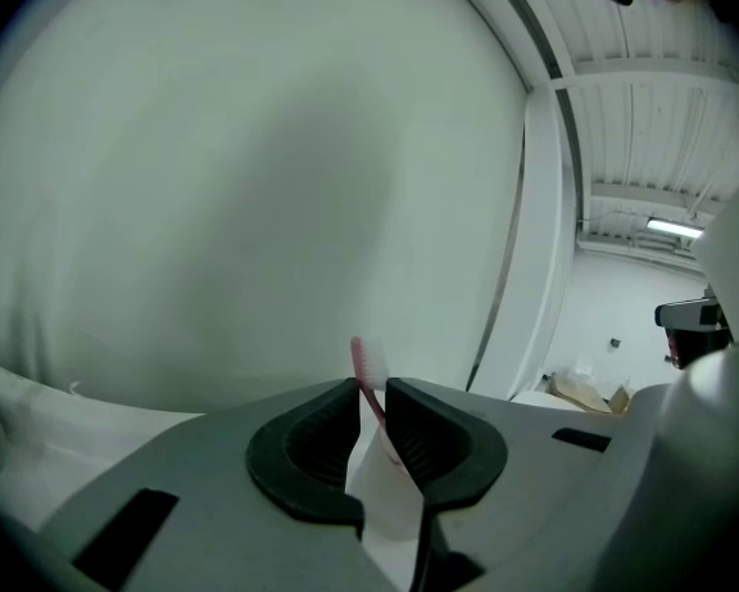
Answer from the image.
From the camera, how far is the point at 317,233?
26.7 cm
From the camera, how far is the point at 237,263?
21.3 cm
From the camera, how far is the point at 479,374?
90.4 cm
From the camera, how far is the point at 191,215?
16.5 cm
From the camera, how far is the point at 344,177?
26.8 cm
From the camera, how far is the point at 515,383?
79.2 cm
